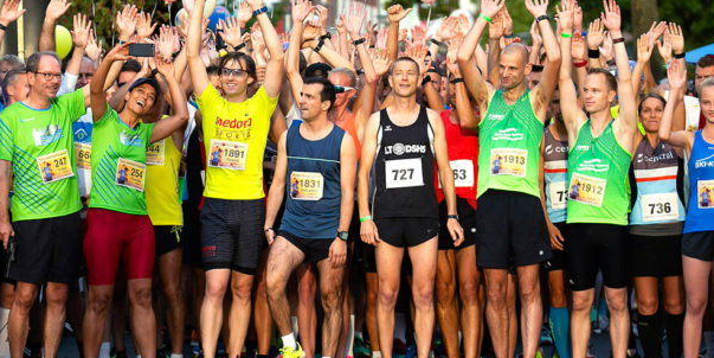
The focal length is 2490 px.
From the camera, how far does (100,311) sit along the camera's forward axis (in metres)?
17.4

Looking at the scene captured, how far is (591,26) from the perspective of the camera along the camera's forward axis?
18.8 metres

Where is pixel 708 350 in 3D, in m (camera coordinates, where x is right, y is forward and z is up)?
(2.65, 18.75, -1.29)

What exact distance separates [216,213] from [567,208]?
8.08ft

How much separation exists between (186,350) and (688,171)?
587 cm

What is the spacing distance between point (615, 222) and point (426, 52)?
304cm

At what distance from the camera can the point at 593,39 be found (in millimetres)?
18527

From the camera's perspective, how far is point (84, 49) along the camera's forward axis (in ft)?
59.8

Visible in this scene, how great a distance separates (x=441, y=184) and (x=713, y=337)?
2.68 m

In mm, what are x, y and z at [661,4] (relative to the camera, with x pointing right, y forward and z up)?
(7996, 65418, 4589)

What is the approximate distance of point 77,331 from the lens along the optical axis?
18583 millimetres

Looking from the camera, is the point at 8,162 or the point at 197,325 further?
the point at 197,325

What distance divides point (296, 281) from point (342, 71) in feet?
5.82

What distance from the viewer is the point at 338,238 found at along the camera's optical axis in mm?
17282

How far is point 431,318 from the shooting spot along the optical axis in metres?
17.2

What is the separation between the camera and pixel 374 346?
1842 centimetres

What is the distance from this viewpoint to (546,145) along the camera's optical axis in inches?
721

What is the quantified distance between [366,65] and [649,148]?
213cm

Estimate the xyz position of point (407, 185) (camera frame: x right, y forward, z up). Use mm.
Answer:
(352, 17203, -45)
